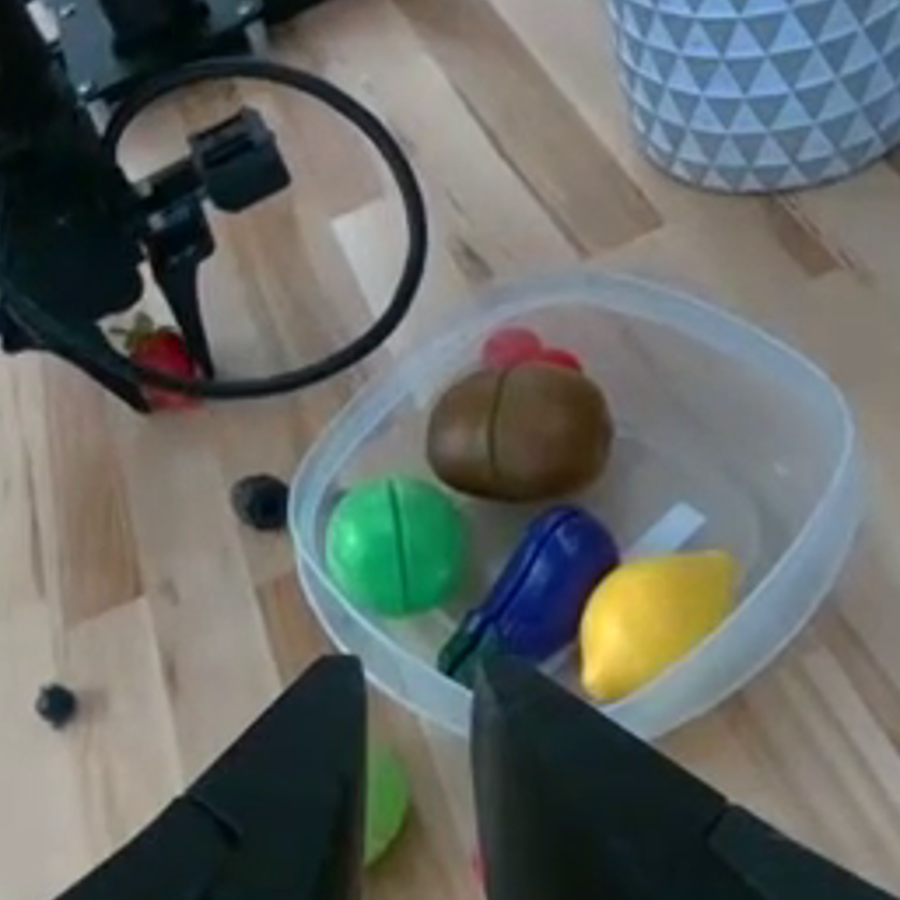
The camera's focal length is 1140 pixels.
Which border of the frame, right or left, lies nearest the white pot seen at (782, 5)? Right.
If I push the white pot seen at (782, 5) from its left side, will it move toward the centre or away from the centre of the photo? Away from the centre.
